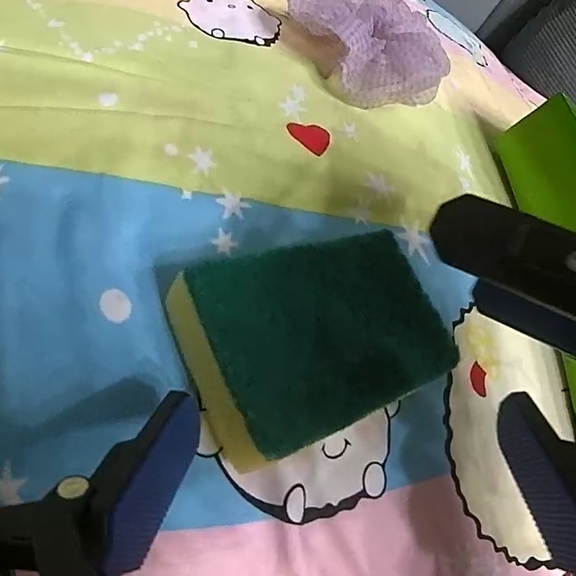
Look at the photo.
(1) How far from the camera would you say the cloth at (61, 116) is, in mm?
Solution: 142 mm
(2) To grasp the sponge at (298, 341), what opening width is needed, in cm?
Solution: 6.0 cm
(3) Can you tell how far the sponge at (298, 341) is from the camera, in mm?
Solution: 131 mm
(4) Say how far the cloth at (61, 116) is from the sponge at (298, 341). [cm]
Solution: 13.3 cm
